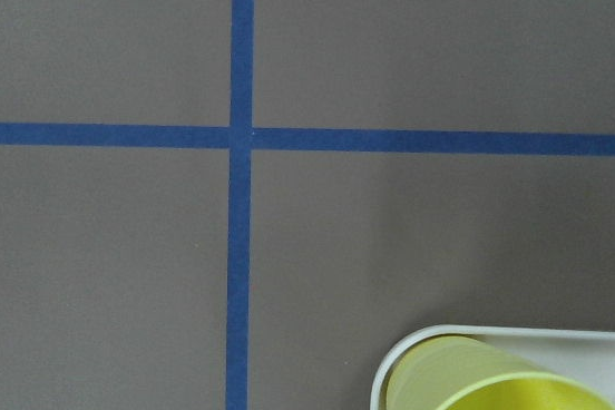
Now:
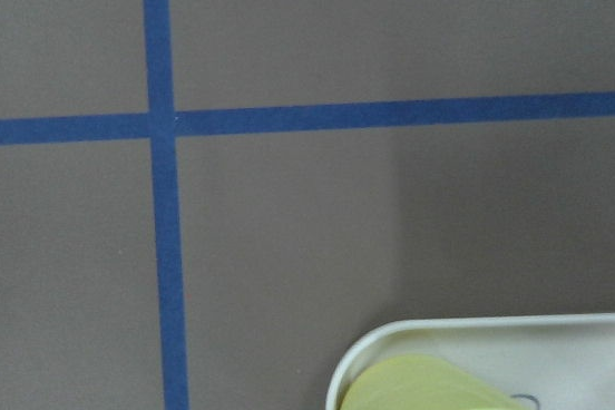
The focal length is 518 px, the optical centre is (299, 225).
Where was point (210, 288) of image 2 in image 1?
[271, 283]
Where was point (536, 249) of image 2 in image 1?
[564, 270]
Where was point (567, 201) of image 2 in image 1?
[595, 229]
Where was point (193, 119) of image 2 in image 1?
[268, 135]
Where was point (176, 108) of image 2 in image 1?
[253, 125]
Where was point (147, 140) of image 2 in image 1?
[227, 151]
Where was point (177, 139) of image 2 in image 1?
[253, 152]
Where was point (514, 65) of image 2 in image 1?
[554, 105]
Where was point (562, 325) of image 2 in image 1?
[583, 340]
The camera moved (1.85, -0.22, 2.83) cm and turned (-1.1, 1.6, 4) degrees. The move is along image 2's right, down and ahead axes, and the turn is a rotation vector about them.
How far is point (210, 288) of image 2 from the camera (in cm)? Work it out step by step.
Same point in image 1: (271, 283)
Lens distortion: small
Corrected for the turn = (271, 283) rotated by (1.1, -1.6, -4) degrees = (260, 275)
Parallax in x = 260 - 210 = 50 px
Pixels from centre = 260 - 299 = -39 px
Depth = (focal length * move right - pixels from centre * move ahead) / parallax = (518 * 1.85 - (-39) * 2.83) / 50 = (958.3 - (-110.37)) / 50 = 1068.67 / 50 = 21.4 cm
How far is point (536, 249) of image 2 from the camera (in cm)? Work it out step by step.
Same point in image 1: (564, 270)
Lens distortion: small
Corrected for the turn = (564, 270) rotated by (1.1, -1.6, -4) degrees = (548, 242)
Parallax in x = 548 - 536 = 12 px
Pixels from centre = 548 - 299 = 249 px
Depth = (focal length * move right - pixels from centre * move ahead) / parallax = (518 * 1.85 - 249 * 2.83) / 12 = (958.3 - 704.67) / 12 = 253.63 / 12 = 21.1 cm
